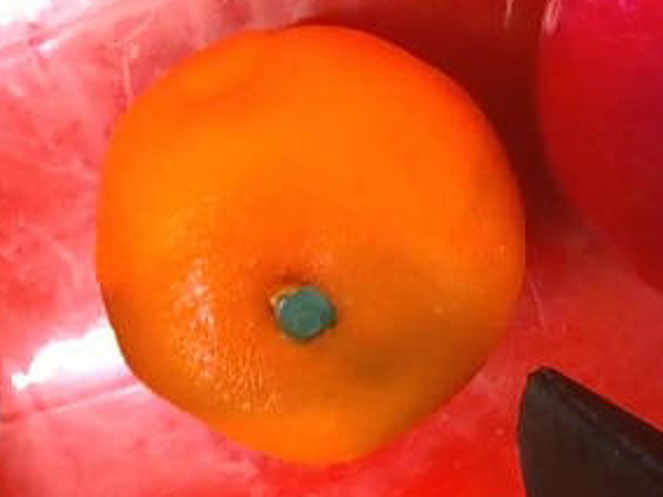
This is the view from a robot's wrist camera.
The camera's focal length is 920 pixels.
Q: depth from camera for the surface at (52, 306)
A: Approximately 8.1 in.
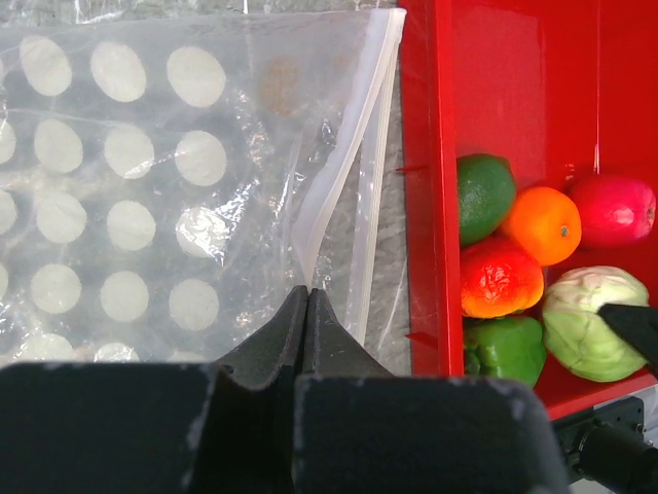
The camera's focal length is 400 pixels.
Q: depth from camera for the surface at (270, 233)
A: Approximately 12.4 in.
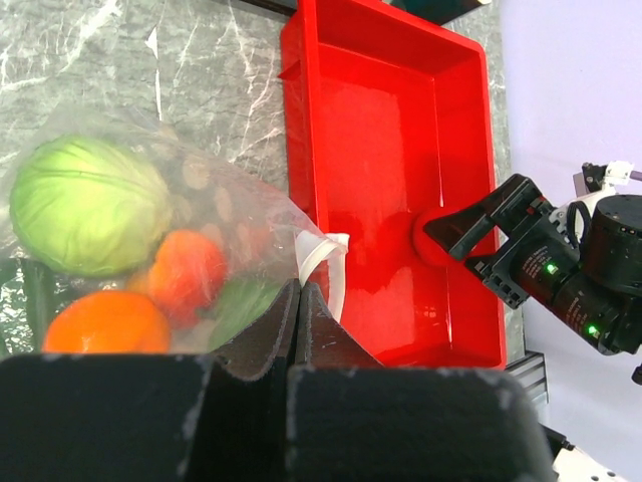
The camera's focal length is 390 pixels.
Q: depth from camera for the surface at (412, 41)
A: Approximately 18.6 in.
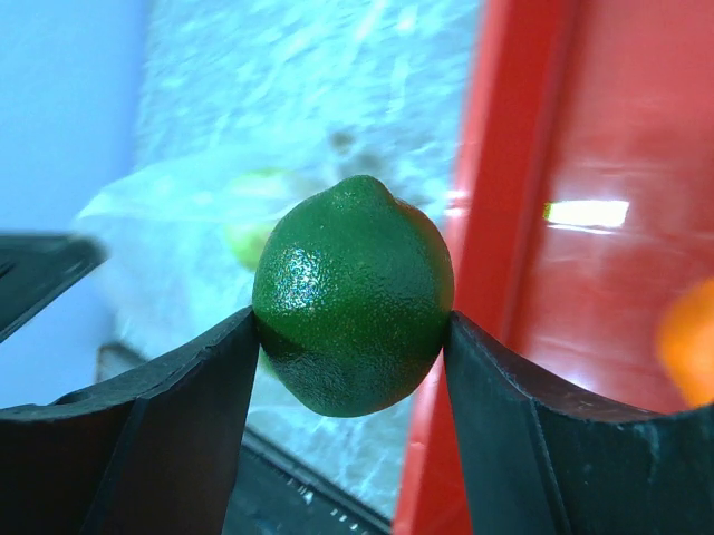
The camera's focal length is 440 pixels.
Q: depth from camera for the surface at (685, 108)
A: Approximately 9.6 in.
